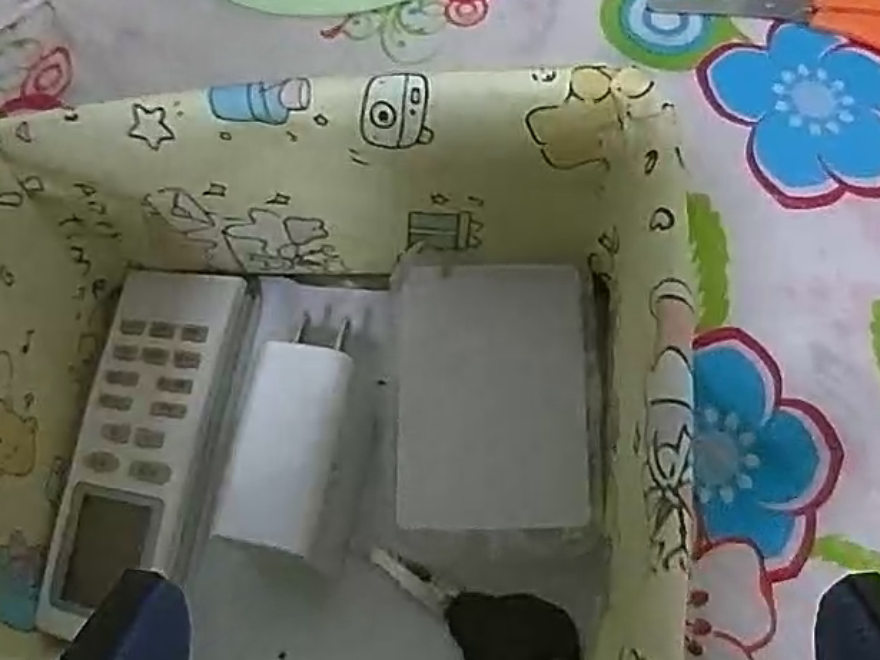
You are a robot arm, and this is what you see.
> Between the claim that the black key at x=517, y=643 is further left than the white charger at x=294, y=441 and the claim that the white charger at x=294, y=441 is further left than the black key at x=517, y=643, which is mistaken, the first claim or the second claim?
the first claim
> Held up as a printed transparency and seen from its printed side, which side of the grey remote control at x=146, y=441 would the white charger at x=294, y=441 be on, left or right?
right
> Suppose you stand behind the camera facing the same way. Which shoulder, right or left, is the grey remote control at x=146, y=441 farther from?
right
